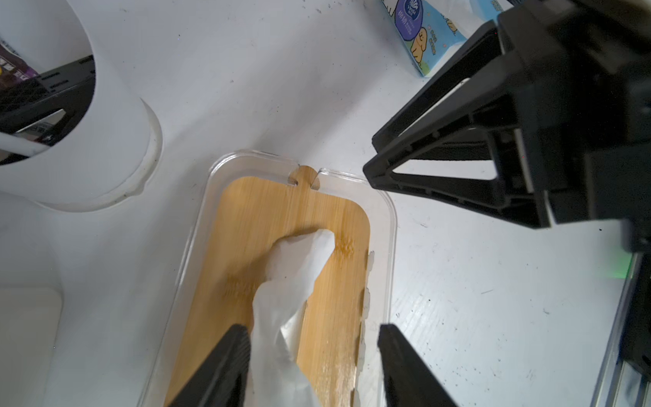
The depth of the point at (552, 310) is 30.0 cm.
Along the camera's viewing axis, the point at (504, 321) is 28.5 cm out.
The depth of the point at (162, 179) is 24.4 cm.
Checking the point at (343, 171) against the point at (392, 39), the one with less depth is the point at (343, 171).
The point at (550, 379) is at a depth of 28.1 cm.
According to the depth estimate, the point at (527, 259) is 30.8 cm from the camera.
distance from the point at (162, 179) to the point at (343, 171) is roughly 18.1 cm
